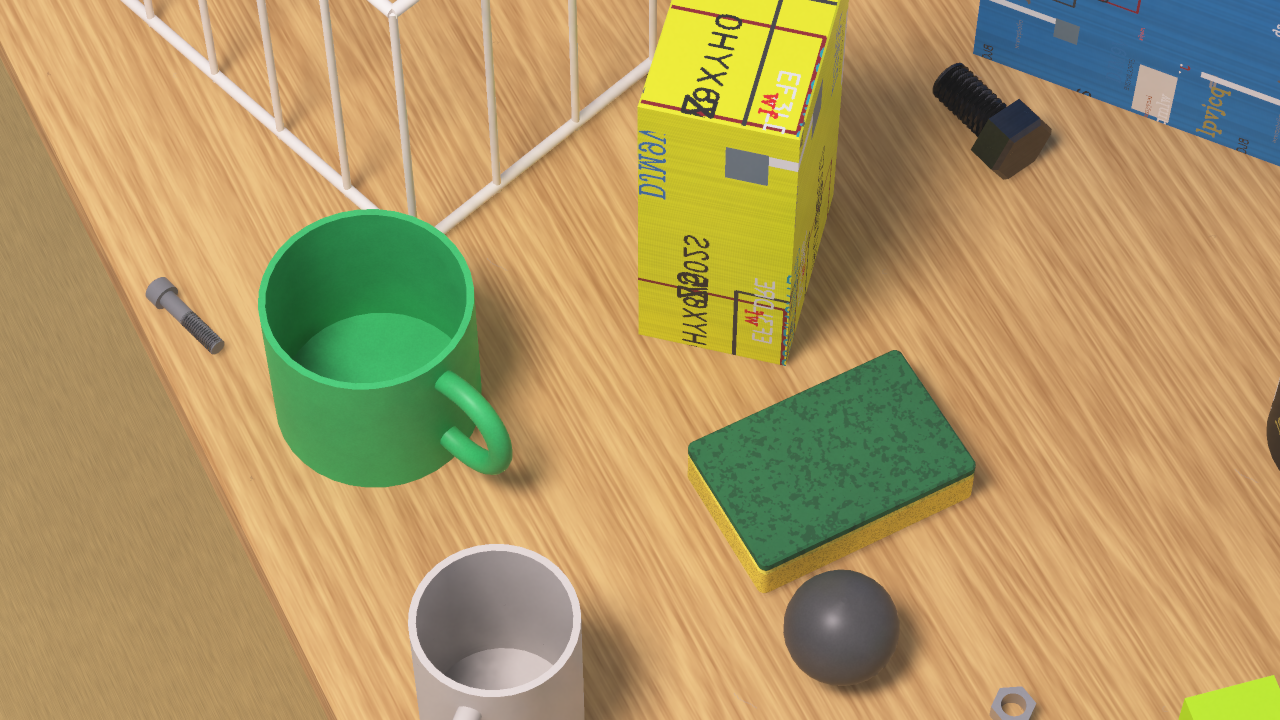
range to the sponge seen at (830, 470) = 1.4 m
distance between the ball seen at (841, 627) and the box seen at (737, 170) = 0.2 m
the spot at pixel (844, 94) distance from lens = 1.6 m
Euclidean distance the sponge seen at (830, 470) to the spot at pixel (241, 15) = 0.4 m
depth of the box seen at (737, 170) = 1.4 m
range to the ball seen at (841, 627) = 1.4 m
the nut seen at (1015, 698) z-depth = 1.4 m
